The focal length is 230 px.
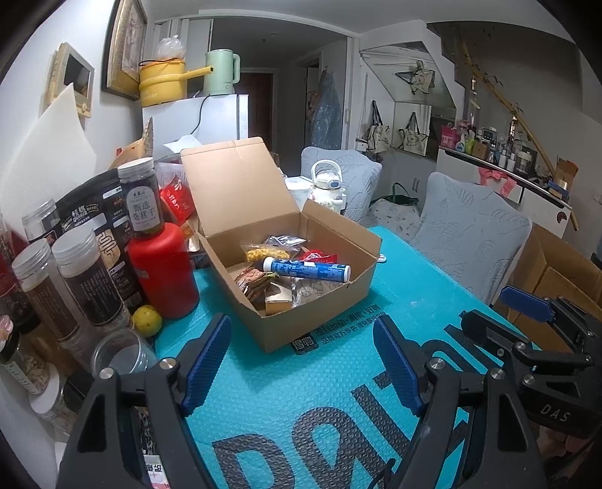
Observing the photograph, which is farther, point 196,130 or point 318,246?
point 196,130

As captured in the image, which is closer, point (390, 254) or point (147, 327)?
point (147, 327)

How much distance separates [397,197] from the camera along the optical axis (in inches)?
80.60

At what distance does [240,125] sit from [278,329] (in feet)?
3.31

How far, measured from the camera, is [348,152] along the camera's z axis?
894 millimetres

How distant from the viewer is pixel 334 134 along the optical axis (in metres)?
2.01

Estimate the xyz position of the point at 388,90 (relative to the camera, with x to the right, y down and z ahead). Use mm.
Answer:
(916, -1680, 1799)

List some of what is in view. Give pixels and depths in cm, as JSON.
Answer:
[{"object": "blue-and-white tube", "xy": [308, 269], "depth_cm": 36.5}, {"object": "teal mat", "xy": [301, 413], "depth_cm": 24.4}, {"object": "open cardboard box", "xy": [320, 305], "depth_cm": 32.8}, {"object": "red bottle", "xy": [165, 271], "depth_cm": 31.3}, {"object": "yellow fruit", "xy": [148, 319], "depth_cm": 30.9}]

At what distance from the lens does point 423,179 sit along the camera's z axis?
2.01m

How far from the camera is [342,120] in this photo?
6.098 ft

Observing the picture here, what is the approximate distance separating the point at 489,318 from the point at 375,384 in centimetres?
23.0

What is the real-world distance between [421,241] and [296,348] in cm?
67.7

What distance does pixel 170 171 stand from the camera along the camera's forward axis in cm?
53.0

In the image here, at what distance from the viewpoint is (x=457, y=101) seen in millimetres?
1296

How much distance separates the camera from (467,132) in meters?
1.29

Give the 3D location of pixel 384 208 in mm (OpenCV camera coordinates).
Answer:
(713, -383, 1825)

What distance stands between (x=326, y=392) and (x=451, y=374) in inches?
10.09

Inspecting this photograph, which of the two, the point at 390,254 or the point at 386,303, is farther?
the point at 390,254
